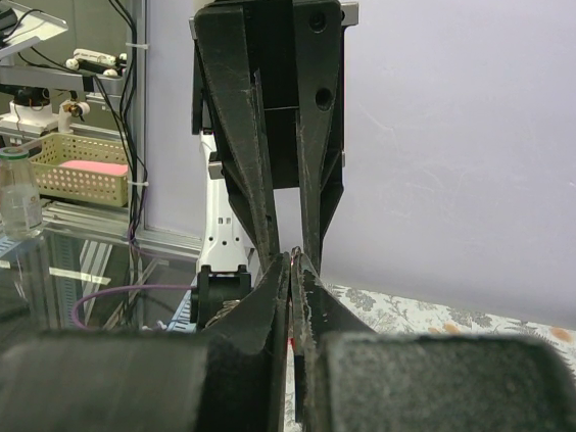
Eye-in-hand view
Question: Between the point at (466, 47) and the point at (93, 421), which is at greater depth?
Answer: The point at (466, 47).

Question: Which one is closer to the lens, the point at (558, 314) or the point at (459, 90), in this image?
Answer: The point at (459, 90).

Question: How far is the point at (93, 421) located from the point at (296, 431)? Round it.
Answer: Approx. 5 centimetres.

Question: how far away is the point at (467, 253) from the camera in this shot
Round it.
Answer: Approx. 82 centimetres.

